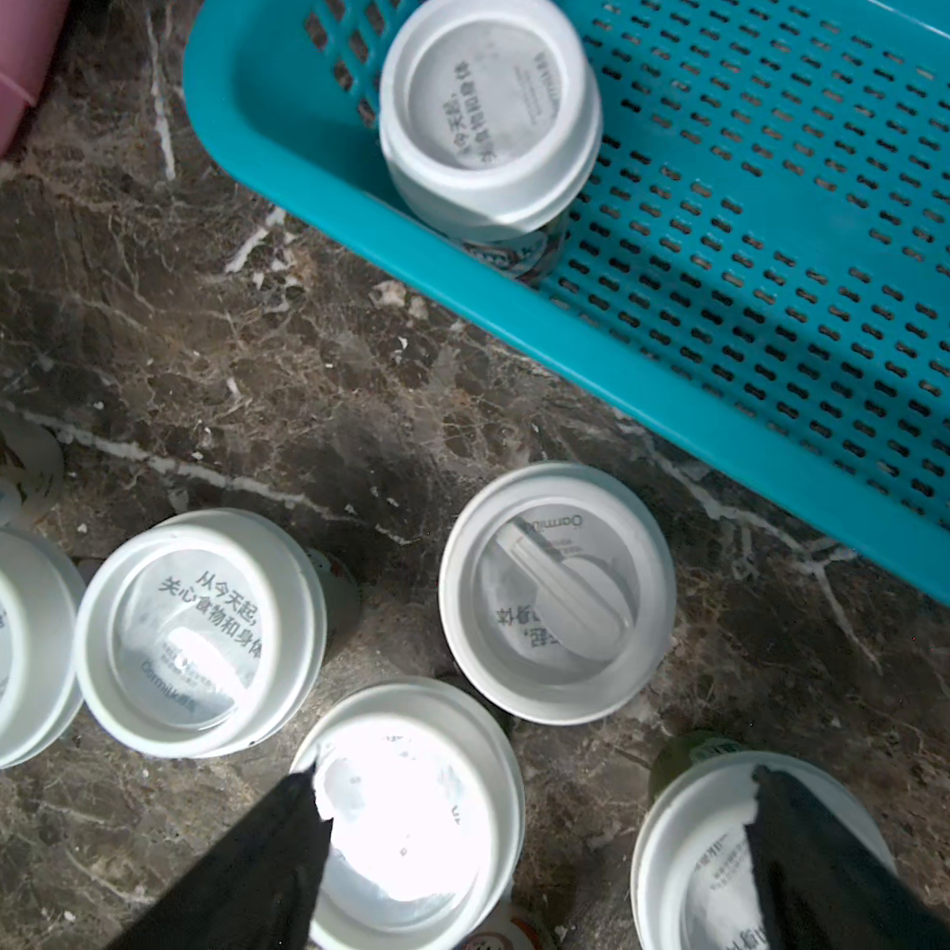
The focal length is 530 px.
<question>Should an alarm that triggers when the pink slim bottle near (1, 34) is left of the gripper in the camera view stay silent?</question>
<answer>No.</answer>
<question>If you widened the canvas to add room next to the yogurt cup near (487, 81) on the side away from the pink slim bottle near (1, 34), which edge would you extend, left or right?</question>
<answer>Right.</answer>
